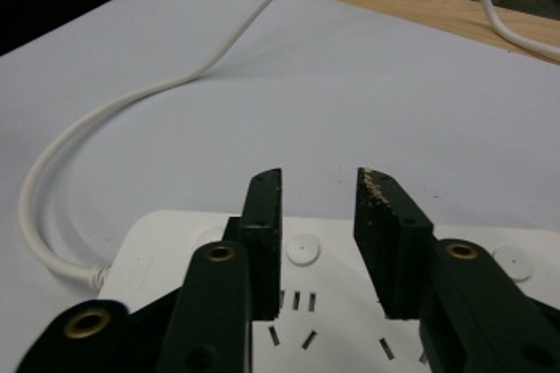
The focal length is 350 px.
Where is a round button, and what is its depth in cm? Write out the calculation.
Location: (303, 251)
Edge pixels: (302, 235), (302, 265)
Size in the image = 265 − 235 = 30 px
Physical size ≈ 1.4 cm
Depth = focal length × physical size / size in the image = 350 × 1.4 / 30 = 16.3 cm
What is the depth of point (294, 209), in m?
0.202
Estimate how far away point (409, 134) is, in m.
0.226
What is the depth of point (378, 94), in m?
0.254
